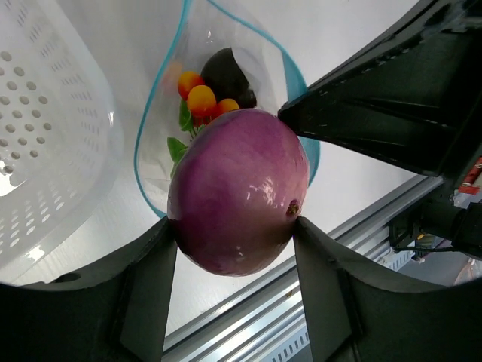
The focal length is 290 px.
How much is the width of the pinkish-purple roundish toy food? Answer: About 2.2 inches.
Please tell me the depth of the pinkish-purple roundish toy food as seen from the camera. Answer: About 4.4 inches.
